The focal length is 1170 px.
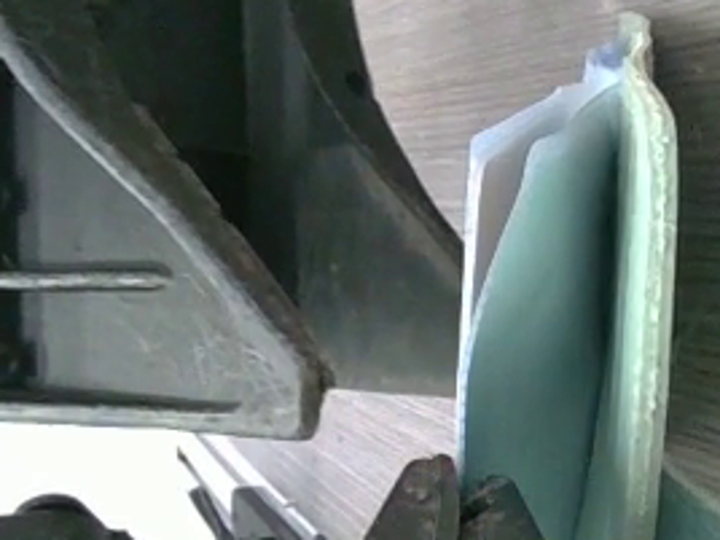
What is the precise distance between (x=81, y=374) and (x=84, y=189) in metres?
0.03

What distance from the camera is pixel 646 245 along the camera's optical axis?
13.3 centimetres

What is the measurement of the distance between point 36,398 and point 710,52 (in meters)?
0.14

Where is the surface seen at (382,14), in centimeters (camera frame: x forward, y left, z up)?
(41.4, -0.9, 8.8)

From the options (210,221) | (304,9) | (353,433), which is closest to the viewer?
(210,221)

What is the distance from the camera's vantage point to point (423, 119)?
38.2 cm

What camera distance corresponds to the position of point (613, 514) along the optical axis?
0.13 meters

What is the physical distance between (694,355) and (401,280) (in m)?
0.07

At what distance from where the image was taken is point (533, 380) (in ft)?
0.44

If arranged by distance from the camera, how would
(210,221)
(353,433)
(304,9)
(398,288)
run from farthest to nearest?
(353,433) > (304,9) > (398,288) > (210,221)

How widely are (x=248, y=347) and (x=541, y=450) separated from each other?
0.06 m

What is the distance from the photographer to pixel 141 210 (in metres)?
0.20

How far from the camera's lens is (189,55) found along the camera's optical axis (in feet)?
0.81

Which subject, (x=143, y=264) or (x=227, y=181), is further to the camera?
(x=227, y=181)

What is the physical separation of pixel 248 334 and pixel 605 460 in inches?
2.64

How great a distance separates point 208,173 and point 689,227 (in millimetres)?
100

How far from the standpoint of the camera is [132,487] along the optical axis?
28.95 inches

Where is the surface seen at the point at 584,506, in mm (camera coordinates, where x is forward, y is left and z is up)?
(136, -27, -28)

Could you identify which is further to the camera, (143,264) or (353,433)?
(353,433)

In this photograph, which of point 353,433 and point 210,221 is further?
point 353,433

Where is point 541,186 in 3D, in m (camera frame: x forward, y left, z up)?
(0.137, -0.022, 0.010)

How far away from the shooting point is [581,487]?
0.14 meters

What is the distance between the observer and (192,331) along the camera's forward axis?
190mm
